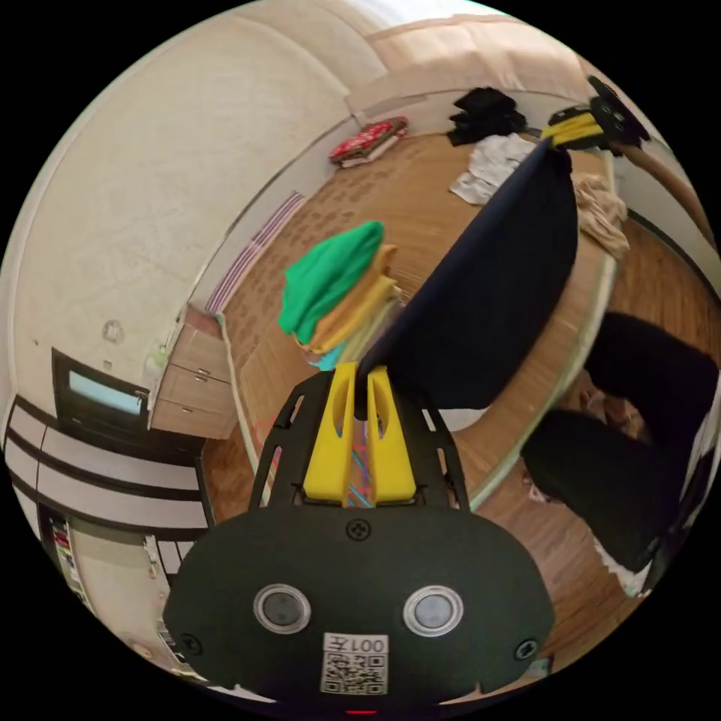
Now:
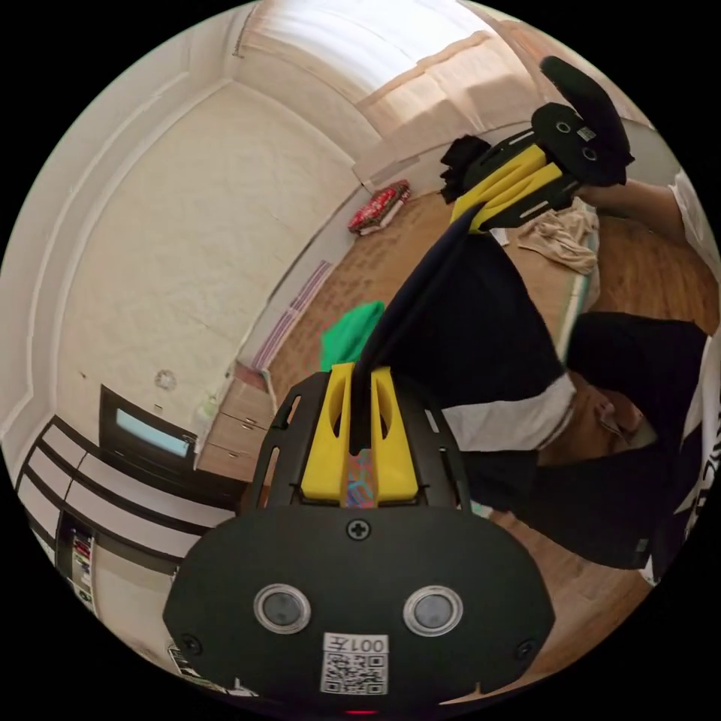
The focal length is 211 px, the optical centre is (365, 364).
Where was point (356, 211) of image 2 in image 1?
[341, 141]
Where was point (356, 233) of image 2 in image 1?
[337, 164]
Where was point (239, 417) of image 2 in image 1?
[192, 369]
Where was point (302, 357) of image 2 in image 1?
[262, 299]
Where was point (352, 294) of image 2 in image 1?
[327, 227]
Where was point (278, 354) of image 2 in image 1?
[234, 295]
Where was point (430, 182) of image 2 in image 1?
[435, 123]
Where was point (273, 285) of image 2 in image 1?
[234, 216]
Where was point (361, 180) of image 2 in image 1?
[352, 111]
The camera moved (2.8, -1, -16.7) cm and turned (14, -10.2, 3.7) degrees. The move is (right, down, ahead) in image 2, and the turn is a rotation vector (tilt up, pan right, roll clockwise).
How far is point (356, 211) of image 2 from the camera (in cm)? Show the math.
In image 1: (341, 141)
Lens distortion: too large to triangulate
Estimated depth ≈ 183.1 cm
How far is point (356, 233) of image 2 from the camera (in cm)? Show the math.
In image 1: (337, 164)
Lens distortion: too large to triangulate
Estimated depth ≈ 186.5 cm
